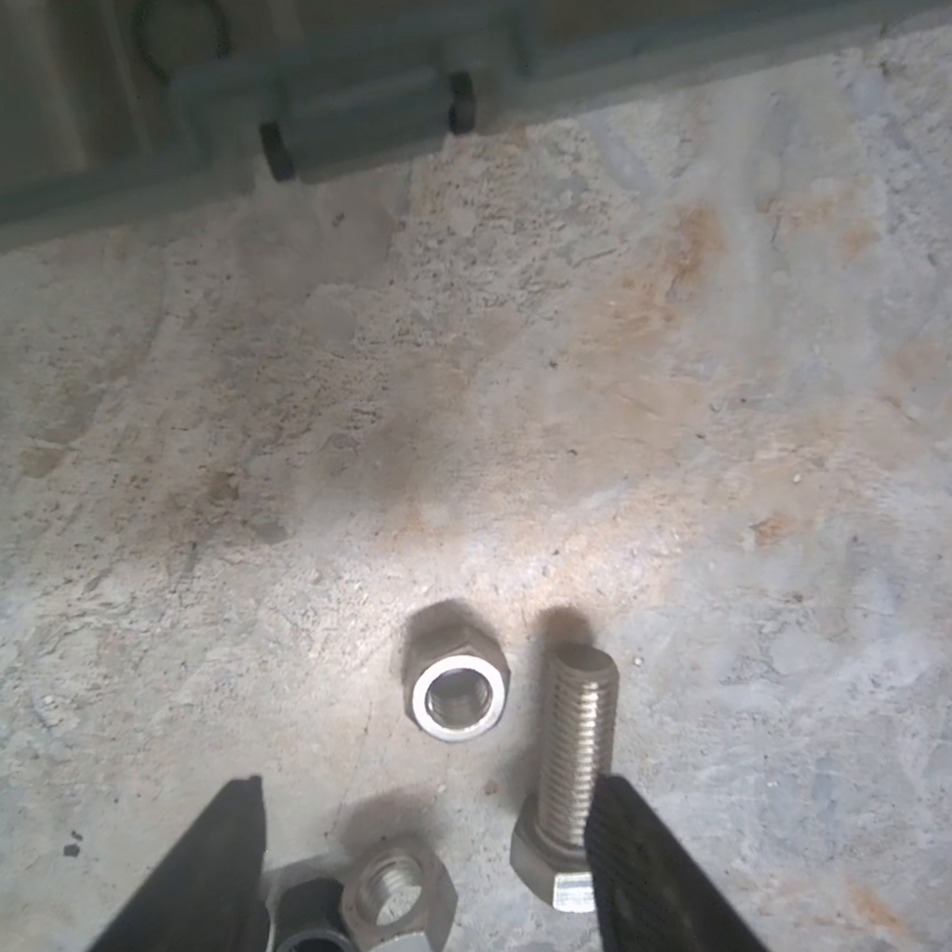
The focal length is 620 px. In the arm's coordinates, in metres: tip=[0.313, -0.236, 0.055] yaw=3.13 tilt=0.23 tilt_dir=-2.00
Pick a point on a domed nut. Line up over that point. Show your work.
Domed nut: pixel (456, 690)
Going straight down, the gripper lands at: (402, 632)
Offset right in the picture: about 0.012 m
Offset up in the picture: about -0.014 m
Picture right, in the arm's axes = (cos(yaw), sin(yaw)) = (cos(3.13), sin(3.13)) = (-1.000, 0.012)
Picture up, in the arm's axes = (-sin(yaw), cos(yaw)) = (-0.012, -1.000)
Move = offset right * picture right + offset up * picture up = 0.012 * (-1.000, 0.012) + (-0.014) * (-0.012, -1.000) = (-0.012, 0.014) m
Target = tip + move = (0.313, -0.236) + (-0.012, 0.014) = (0.301, -0.222) m
Length of the move = sqrt((-0.012)^2 + 0.014^2) = 0.018 m
Lined up to begin with (within 0.02 m)? 0.018 < 0.02, so yes
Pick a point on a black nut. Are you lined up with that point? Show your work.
Black nut: pixel (312, 916)
Going straight down, the gripper lands at: (402, 632)
Offset right in the picture: about -0.022 m
Offset up in the picture: about -0.065 m
Picture right, in the arm's axes = (cos(yaw), sin(yaw)) = (cos(3.13), sin(3.13)) = (-1.000, 0.012)
Picture up, in the arm's axes = (-sin(yaw), cos(yaw)) = (-0.012, -1.000)
Move = offset right * picture right + offset up * picture up = -0.022 * (-1.000, 0.012) + (-0.065) * (-0.012, -1.000) = (0.023, 0.065) m
Target = tip + move = (0.313, -0.236) + (0.023, 0.065) = (0.336, -0.171) m
Length of the move = sqrt(0.023^2 + 0.065^2) = 0.069 m
Lined up (within 0.02 m)? 0.069 >= 0.02, so no
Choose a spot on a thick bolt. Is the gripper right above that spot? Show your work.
Thick bolt: pixel (575, 756)
Going straight down, the gripper lands at: (402, 632)
Offset right in the picture: about 0.038 m
Offset up in the picture: about -0.026 m
Picture right, in the arm's axes = (cos(yaw), sin(yaw)) = (cos(3.13), sin(3.13)) = (-1.000, 0.012)
Picture up, in the arm's axes = (-sin(yaw), cos(yaw)) = (-0.012, -1.000)
Move = offset right * picture right + offset up * picture up = 0.038 * (-1.000, 0.012) + (-0.026) * (-0.012, -1.000) = (-0.038, 0.026) m
Target = tip + move = (0.313, -0.236) + (-0.038, 0.026) = (0.275, -0.210) m
Length of the move = sqrt((-0.038)^2 + 0.026^2) = 0.046 m
Lined up (within 0.02 m)? 0.046 >= 0.02, so no
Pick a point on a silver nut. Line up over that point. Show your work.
Silver nut: pixel (398, 892)
Going straight down, the gripper lands at: (402, 632)
Offset right in the picture: about -0.001 m
Offset up in the picture: about -0.067 m
Picture right, in the arm's axes = (cos(yaw), sin(yaw)) = (cos(3.13), sin(3.13)) = (-1.000, 0.012)
Picture up, in the arm's axes = (-sin(yaw), cos(yaw)) = (-0.012, -1.000)
Move = offset right * picture right + offset up * picture up = -0.001 * (-1.000, 0.012) + (-0.067) * (-0.012, -1.000) = (0.002, 0.067) m
Target = tip + move = (0.313, -0.236) + (0.002, 0.067) = (0.315, -0.169) m
Length of the move = sqrt(0.002^2 + 0.067^2) = 0.067 m
Lined up to begin with (within 0.02 m)? 0.067 >= 0.02, so no
